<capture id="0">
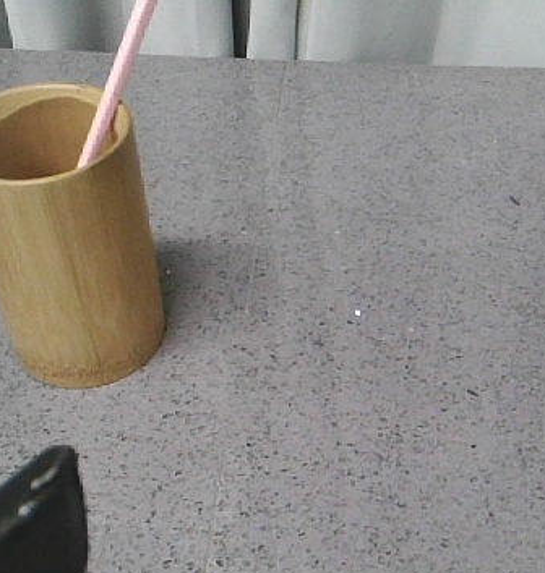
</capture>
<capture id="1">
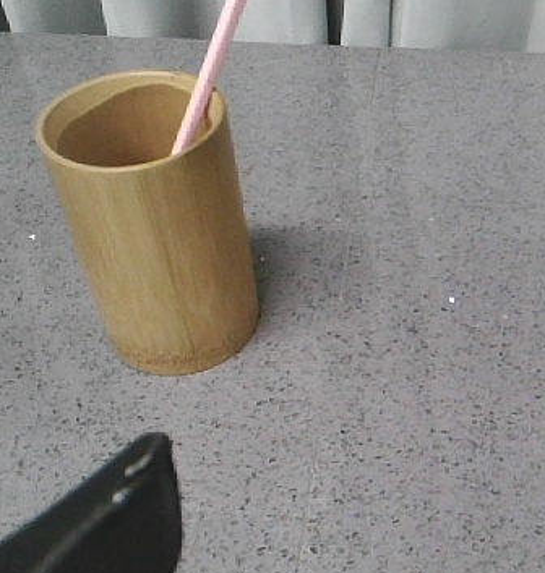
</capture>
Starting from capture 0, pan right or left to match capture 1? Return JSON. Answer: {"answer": "left"}
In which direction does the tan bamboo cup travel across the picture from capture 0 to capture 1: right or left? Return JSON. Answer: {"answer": "right"}
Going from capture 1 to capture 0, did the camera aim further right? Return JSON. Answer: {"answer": "yes"}
